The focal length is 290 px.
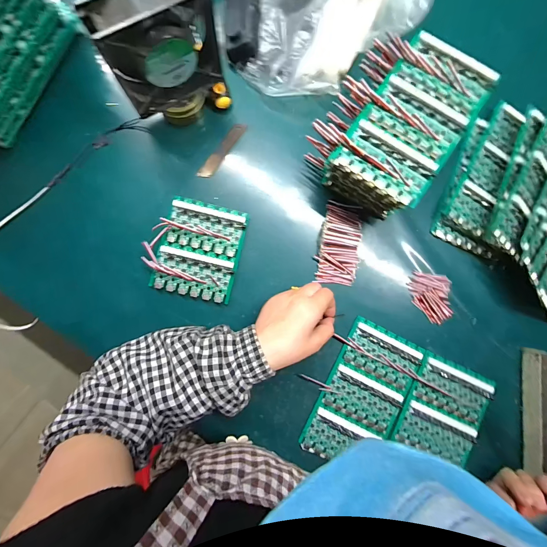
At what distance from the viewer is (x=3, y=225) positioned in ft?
1.225

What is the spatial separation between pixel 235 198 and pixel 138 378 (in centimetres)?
25.6

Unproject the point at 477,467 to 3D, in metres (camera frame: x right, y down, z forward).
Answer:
(0.275, 0.262, 0.393)

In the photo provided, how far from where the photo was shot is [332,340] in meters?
0.402

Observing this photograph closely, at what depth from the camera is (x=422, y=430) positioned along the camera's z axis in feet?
1.275

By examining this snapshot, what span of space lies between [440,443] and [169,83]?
1.856 ft

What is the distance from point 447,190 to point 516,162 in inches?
3.16

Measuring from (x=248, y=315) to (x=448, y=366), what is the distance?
27.9 cm

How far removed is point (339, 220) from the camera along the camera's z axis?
40.4 centimetres

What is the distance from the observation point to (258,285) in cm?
40.2

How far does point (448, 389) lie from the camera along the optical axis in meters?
0.395

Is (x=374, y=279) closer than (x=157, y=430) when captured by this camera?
No

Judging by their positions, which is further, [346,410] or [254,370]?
[346,410]

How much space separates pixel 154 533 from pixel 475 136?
1.847ft

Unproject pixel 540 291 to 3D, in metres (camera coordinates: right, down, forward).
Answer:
(0.336, 0.023, 0.365)

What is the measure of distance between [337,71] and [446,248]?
29.3cm

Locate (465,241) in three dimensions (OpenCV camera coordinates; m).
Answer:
(0.271, -0.045, 0.411)

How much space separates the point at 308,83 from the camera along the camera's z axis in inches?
15.13

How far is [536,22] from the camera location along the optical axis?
49.0 centimetres

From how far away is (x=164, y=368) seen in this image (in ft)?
1.093
